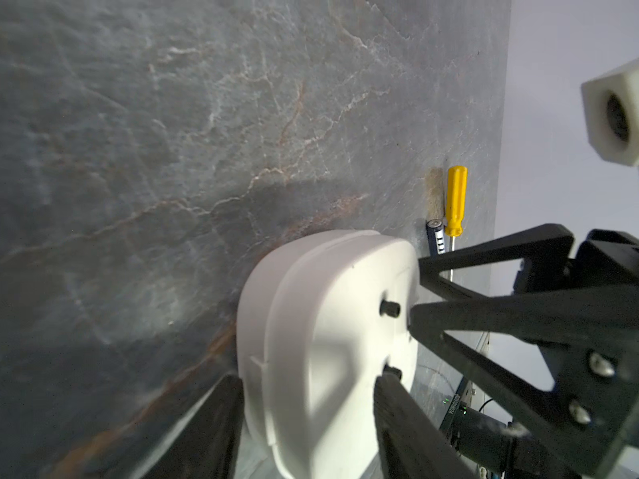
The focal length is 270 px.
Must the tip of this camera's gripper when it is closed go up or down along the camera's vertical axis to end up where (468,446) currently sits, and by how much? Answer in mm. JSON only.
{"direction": "down", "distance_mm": 213}

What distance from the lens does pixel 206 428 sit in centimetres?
6.8

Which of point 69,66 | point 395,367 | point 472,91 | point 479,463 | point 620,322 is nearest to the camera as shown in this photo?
point 69,66

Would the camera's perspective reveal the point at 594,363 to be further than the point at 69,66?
Yes

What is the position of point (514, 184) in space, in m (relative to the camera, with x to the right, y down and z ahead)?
(0.371, -0.099, 0.537)

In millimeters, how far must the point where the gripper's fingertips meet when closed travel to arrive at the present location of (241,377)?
24

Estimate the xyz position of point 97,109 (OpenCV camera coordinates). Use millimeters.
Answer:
(-57, -31, 65)

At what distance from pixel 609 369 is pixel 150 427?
0.482 ft

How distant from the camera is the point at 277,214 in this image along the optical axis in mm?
114

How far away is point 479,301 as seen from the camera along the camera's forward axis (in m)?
0.117

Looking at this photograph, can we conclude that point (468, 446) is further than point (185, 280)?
Yes

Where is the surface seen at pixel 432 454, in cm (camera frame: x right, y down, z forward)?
(2.5, 4.5, 6.2)

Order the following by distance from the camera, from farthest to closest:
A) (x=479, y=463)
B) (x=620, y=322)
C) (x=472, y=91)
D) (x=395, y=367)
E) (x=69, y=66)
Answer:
(x=479, y=463)
(x=472, y=91)
(x=395, y=367)
(x=620, y=322)
(x=69, y=66)

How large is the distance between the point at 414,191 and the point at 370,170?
0.073 metres

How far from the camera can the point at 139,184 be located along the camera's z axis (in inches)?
2.90

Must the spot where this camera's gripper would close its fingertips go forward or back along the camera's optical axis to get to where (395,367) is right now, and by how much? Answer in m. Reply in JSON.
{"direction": "forward", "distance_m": 0.031}

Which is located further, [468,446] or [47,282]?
[468,446]

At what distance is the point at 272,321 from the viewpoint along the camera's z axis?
80 millimetres

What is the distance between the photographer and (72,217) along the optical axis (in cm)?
6.3

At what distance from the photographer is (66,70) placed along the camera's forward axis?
0.060m

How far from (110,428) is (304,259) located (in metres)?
0.072

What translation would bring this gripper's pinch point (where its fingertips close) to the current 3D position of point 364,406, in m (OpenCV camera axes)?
(0.021, 0.006, 0.002)

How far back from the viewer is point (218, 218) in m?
0.093

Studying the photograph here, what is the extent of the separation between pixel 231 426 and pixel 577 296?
124mm

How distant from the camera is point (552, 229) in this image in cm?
14.3

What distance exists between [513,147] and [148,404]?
64.6 centimetres

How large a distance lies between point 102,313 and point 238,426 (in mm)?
55
